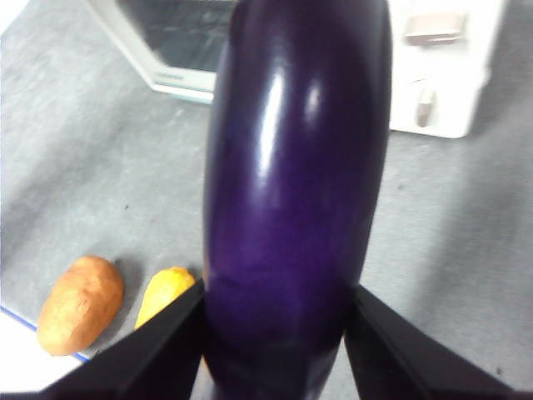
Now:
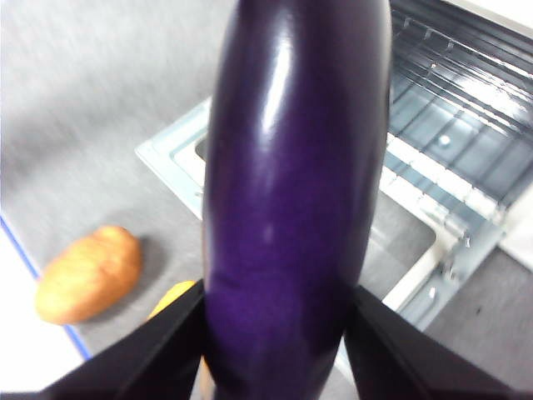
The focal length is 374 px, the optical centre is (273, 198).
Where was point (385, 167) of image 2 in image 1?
hidden
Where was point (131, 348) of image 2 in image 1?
on the gripper
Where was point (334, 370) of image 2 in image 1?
hidden
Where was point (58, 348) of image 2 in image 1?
hidden
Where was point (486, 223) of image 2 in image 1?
hidden
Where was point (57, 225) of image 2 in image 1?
[40, 284]
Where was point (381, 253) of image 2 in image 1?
hidden
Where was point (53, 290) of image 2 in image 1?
[51, 324]
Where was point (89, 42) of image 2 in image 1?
[13, 131]
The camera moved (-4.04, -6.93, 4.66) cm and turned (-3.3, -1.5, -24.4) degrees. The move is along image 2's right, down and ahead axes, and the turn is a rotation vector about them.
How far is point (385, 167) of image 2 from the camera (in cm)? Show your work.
Same point in image 1: hidden, so can't triangulate
Depth by eye ≈ 36.0 cm
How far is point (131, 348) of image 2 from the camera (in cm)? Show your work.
Same point in image 1: it moves with the camera, so can't triangulate
Depth by eye ≈ 7.8 cm
